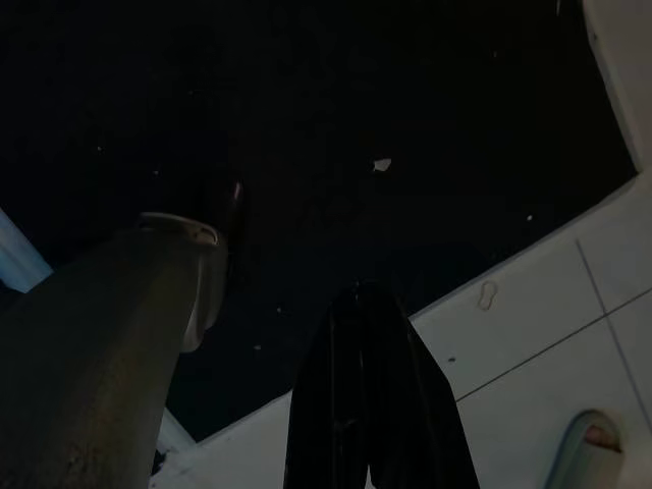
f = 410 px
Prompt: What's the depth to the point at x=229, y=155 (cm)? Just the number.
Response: 53.7

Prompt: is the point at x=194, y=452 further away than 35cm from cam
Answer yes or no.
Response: Yes

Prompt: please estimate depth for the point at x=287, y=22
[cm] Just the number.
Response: 51.5

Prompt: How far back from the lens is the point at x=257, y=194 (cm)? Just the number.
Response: 55.3

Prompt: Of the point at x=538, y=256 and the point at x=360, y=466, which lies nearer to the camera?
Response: point at x=360, y=466

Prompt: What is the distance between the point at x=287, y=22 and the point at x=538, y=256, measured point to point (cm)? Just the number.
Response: 50.5

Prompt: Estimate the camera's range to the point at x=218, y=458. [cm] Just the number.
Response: 63.5

